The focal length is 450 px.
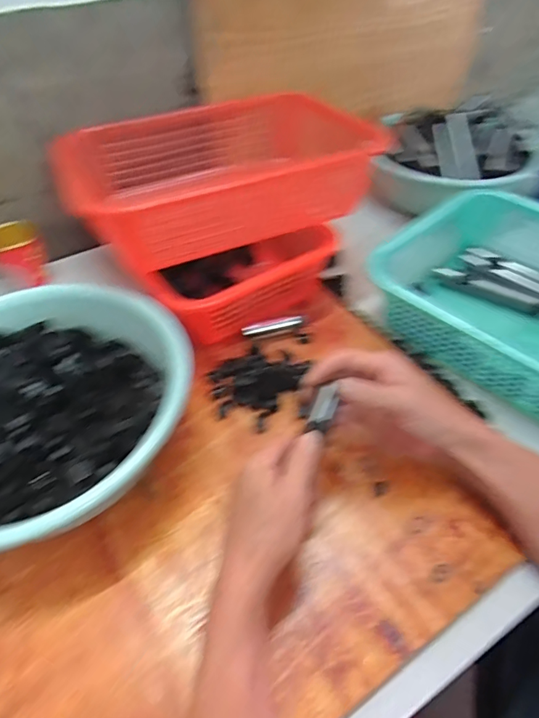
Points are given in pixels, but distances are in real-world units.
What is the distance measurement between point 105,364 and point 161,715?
328mm

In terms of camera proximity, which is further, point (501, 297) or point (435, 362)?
point (501, 297)

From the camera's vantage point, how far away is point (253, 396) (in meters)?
0.516

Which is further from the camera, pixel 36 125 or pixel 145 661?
pixel 36 125

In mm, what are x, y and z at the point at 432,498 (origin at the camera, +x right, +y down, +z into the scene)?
(160, 137, 443)

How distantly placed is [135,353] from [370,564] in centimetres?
33.7

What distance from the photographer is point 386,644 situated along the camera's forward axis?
1.179 feet

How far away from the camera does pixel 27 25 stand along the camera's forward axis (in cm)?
54.2

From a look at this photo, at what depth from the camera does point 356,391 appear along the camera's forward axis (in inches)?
15.70

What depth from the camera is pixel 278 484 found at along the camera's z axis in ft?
1.186

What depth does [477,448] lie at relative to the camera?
15.86 inches

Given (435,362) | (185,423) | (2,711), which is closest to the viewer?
(2,711)

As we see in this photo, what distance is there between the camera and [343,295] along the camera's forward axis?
2.150 ft

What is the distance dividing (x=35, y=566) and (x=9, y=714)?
0.106 m

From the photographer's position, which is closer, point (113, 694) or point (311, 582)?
point (113, 694)

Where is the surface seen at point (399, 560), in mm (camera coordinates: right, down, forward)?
(117, 181, 405)

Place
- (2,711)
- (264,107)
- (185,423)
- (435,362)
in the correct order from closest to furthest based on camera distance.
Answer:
(2,711)
(185,423)
(435,362)
(264,107)

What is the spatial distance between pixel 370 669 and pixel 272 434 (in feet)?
0.734

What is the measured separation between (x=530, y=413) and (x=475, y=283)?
8.65 inches

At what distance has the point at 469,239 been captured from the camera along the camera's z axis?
2.244 feet

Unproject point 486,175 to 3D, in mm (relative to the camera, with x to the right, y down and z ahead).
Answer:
(338, -285, 700)

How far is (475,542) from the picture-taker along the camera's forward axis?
40.9 centimetres

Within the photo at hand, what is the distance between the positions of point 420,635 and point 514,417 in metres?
0.268
